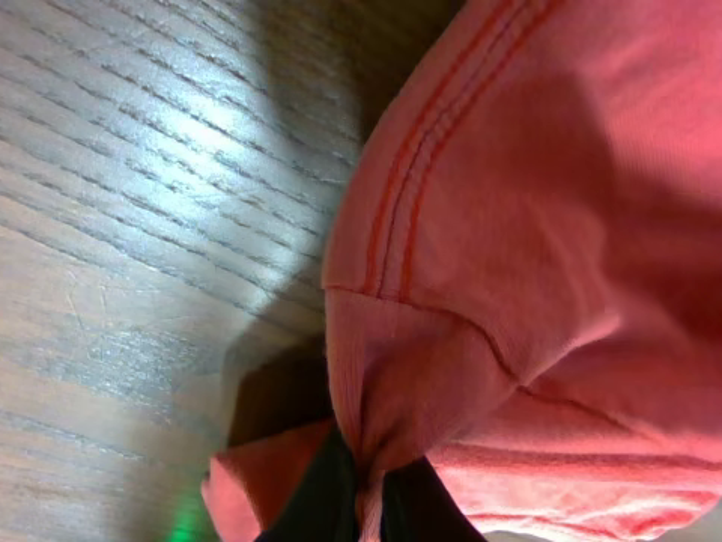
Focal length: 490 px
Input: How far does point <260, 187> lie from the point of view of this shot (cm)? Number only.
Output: 11.3
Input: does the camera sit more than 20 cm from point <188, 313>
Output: no
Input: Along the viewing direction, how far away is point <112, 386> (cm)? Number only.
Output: 14.8
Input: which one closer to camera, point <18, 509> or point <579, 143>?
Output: point <579, 143>
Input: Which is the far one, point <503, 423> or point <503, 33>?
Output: point <503, 423>
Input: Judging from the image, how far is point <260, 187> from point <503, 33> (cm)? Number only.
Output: 6.0
